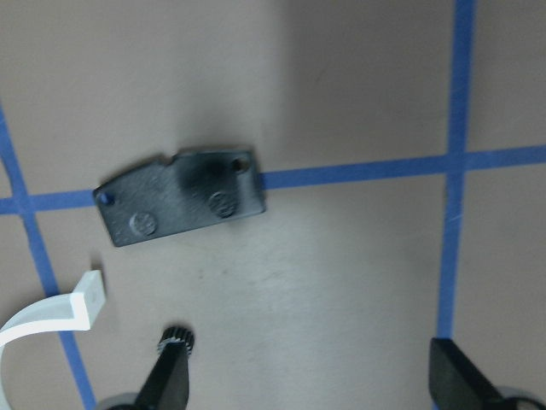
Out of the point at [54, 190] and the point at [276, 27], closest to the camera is the point at [276, 27].
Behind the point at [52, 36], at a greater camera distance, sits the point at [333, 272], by 4.2 cm.
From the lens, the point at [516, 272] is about 23.7 cm away.
